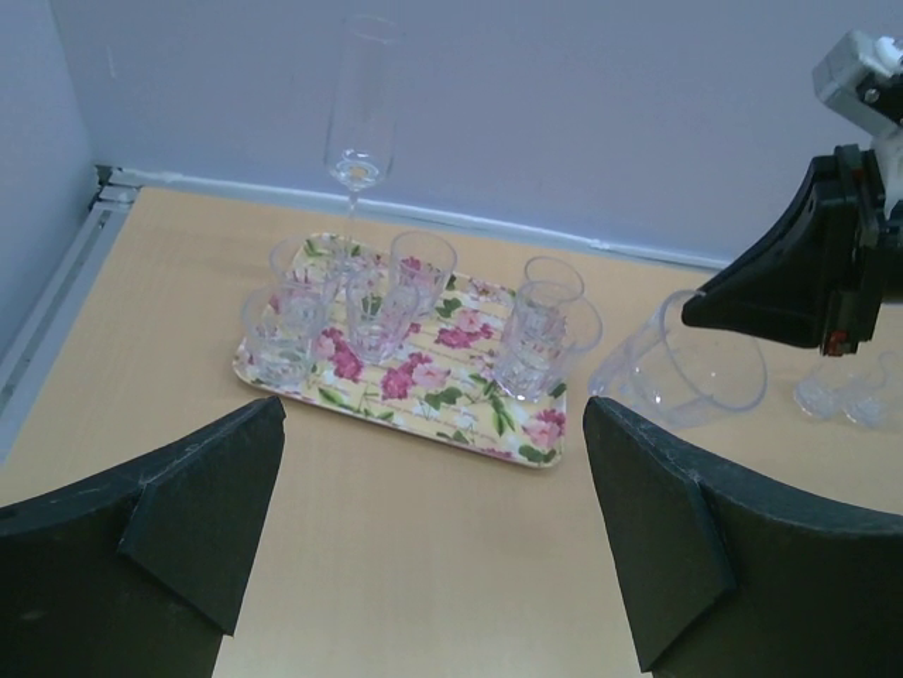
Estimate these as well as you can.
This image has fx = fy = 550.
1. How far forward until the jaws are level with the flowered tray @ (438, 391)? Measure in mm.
approx. 206 mm
